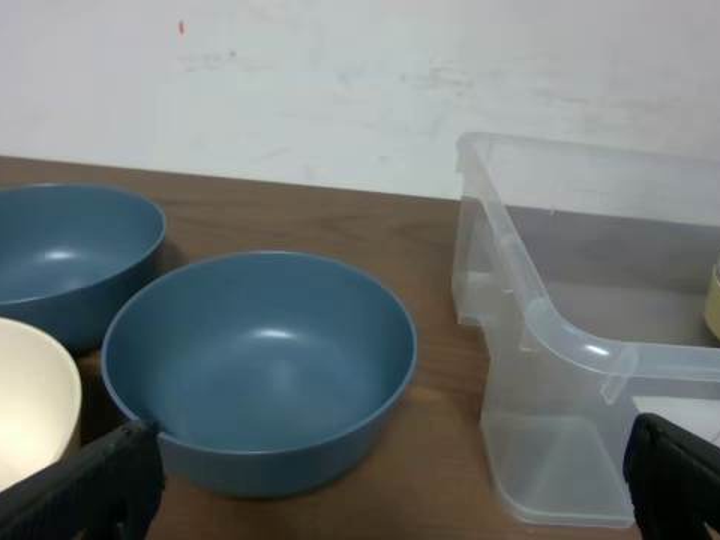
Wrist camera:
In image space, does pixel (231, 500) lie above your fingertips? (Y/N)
N
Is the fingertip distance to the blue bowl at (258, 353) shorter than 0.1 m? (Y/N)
N
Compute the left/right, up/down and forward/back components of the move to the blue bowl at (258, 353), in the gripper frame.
left by 0.088 m, down by 0.130 m, forward by 0.210 m
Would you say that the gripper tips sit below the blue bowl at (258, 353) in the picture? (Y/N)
Y
